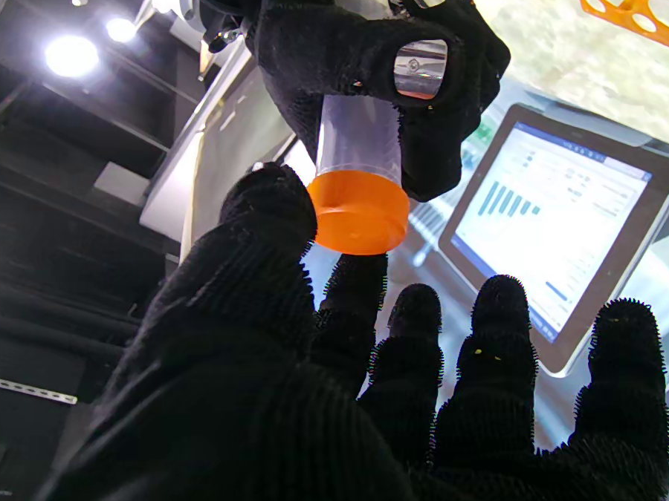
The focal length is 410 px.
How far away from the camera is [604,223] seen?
0.62 m

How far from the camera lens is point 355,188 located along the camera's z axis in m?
0.13

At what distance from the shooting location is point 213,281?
0.236 feet

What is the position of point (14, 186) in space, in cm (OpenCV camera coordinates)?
(-229.2, -46.0, 316.3)

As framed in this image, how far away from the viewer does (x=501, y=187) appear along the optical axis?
0.81 metres

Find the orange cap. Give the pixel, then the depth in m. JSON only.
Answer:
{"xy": [358, 211], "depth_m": 0.127}

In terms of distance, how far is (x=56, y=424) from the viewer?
2190 millimetres

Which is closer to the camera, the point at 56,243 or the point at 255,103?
the point at 255,103

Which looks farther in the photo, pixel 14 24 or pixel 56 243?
pixel 14 24

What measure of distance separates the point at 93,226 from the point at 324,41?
3.75 m

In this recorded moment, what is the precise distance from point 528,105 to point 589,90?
0.34 metres

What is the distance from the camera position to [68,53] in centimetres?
406.4

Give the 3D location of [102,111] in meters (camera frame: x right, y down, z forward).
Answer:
(-2.152, -1.304, 4.041)

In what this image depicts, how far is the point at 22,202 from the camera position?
127.09 inches

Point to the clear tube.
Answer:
(358, 137)

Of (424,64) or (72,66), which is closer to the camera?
(424,64)

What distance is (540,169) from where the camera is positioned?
0.76m

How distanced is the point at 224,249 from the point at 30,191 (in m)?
3.88

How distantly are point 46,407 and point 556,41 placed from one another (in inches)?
106.18
